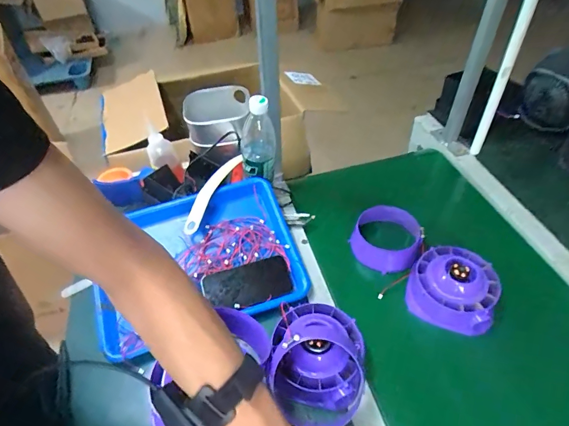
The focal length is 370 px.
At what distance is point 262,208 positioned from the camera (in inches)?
27.75

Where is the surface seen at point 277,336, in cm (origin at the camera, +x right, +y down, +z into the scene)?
(-1.0, 17.9, 53.6)

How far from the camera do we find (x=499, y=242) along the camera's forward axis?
0.723 metres

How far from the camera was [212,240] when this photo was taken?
0.665 metres

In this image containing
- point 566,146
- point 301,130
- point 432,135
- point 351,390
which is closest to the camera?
point 351,390

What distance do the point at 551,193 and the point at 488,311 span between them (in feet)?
1.429

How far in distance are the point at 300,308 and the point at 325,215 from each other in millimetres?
427

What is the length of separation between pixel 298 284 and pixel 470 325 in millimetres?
271

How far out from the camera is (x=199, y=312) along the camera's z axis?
0.313m

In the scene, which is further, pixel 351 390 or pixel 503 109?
pixel 503 109

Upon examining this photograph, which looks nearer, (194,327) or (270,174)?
(194,327)

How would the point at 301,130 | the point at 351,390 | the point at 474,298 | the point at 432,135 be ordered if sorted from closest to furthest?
the point at 351,390 < the point at 474,298 < the point at 432,135 < the point at 301,130

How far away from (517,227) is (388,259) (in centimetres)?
26.6

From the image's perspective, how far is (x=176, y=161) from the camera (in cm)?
80.1

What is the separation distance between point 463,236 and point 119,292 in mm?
701

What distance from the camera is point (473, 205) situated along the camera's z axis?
2.504ft

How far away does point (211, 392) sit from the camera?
304mm

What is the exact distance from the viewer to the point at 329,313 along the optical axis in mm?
554

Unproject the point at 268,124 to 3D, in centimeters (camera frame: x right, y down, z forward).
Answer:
(-3.0, -16.5, 69.3)

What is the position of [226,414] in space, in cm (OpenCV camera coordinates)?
(-4.8, 16.7, 30.4)

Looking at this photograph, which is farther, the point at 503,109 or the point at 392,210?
the point at 503,109

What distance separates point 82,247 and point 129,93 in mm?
995

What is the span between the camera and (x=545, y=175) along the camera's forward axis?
0.816m
